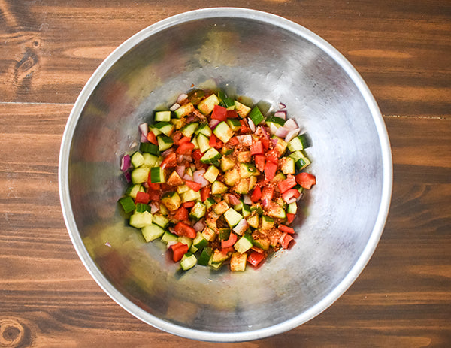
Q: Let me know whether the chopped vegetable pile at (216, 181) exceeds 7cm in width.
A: Yes
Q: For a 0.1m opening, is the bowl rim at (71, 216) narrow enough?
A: No
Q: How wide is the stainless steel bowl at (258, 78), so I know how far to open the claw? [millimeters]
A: Looks like 286mm.
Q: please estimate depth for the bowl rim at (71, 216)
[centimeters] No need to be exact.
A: About 42cm from the camera.
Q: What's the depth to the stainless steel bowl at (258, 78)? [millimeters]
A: Roughly 493mm from the viewpoint.
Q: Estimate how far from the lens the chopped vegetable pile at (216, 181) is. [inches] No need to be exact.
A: Looks like 20in.
